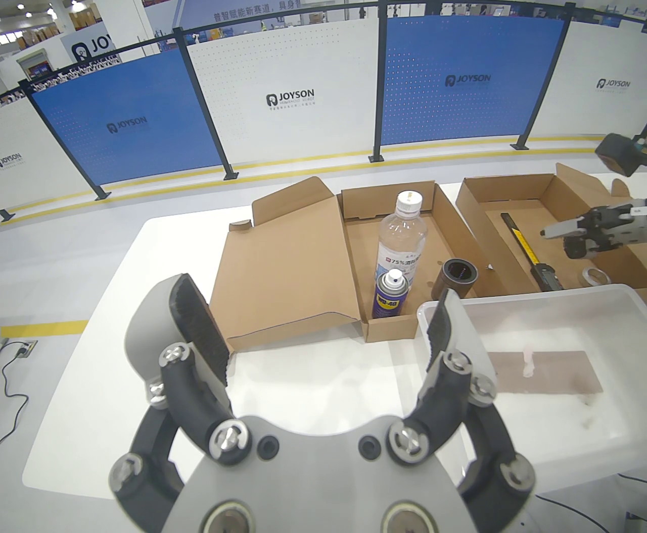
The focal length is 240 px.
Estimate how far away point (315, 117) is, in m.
2.146
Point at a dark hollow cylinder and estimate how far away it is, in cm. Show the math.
Location: (454, 281)
Opposite edges: (438, 275), (469, 289)
Apparent span = √((469 − 438)² + (289 − 275)²) = 34 px
Real span ≈ 4.7 cm
Distance from the camera = focal length × real span ÷ apparent span = 240 × 4.7 ÷ 34 = 33.2 cm
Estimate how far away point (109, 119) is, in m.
2.015
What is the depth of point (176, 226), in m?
0.618
